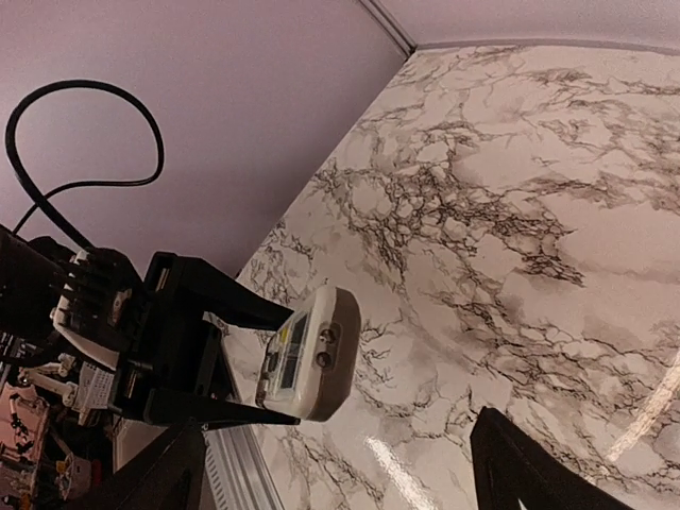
The photo places point <516, 452> at a depth of 70 millimeters.
The photo places point <321, 149> at a depth of 780 millimeters.
The photo places point <194, 20> at a depth of 574 millimeters.
The photo places point <634, 170> at a depth of 260 millimeters.
